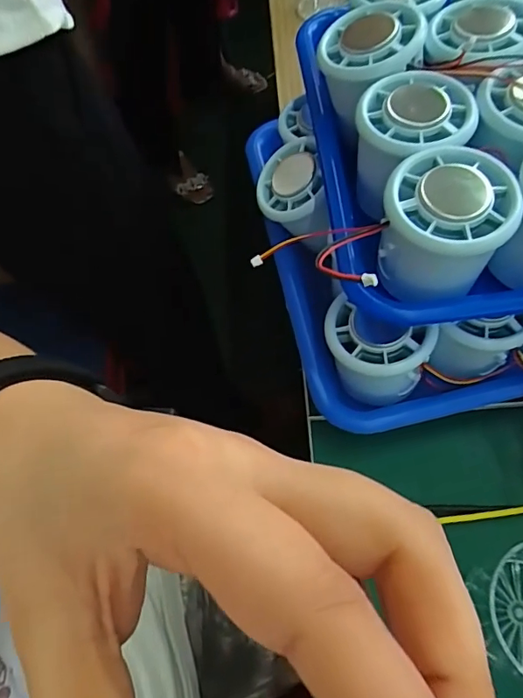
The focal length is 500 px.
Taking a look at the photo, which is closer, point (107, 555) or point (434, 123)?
point (107, 555)

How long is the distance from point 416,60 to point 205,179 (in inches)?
48.17

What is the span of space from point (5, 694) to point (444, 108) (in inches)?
13.63

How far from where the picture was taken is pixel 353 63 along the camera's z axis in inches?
10.48

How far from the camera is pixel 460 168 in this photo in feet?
0.720

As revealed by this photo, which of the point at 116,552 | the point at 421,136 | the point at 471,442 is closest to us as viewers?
the point at 116,552

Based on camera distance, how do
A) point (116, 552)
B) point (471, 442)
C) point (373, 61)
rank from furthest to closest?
point (471, 442)
point (373, 61)
point (116, 552)

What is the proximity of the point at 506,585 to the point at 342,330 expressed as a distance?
0.503 ft

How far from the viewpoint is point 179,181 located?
137.3 centimetres

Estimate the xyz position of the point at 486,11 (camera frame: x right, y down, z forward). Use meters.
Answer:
(0.122, -0.182, 0.273)

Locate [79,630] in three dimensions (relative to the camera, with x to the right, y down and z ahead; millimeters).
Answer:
(-39, 60, 107)

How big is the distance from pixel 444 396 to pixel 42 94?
34.7cm

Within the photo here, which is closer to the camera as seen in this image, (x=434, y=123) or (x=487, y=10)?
(x=434, y=123)

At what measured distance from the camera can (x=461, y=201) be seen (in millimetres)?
212

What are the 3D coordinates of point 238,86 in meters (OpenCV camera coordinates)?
(-0.071, -0.802, 1.542)

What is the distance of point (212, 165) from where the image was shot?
1.415m

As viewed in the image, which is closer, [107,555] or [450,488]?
[107,555]

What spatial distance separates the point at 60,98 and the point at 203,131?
3.597 feet

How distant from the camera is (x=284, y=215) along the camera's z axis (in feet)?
1.000

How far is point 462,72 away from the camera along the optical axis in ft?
0.834

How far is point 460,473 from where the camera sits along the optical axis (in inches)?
11.25

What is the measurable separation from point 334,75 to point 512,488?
9.65 inches

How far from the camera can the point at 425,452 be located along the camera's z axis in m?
0.293
